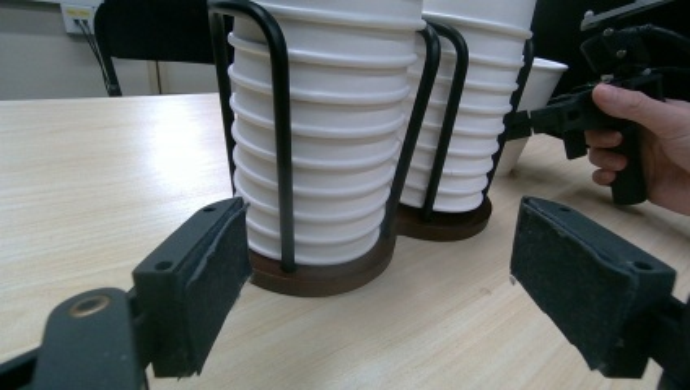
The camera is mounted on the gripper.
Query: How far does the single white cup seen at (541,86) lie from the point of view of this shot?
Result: 29.0 cm
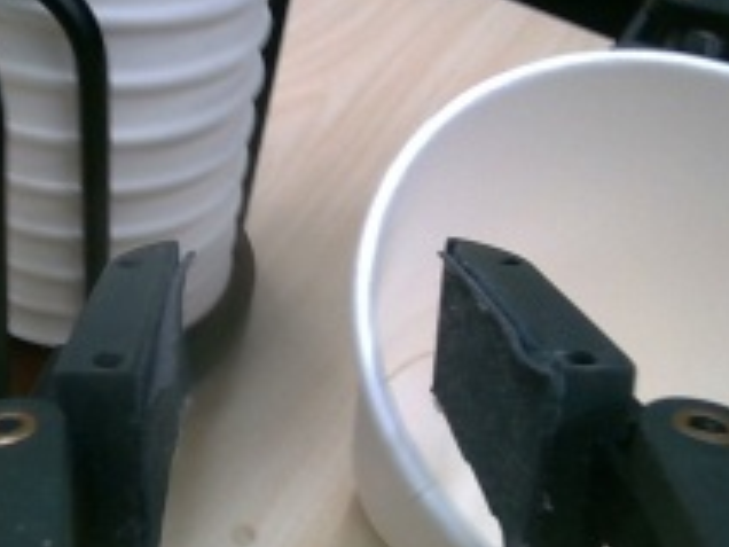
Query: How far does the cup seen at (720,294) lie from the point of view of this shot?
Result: 17.5 cm
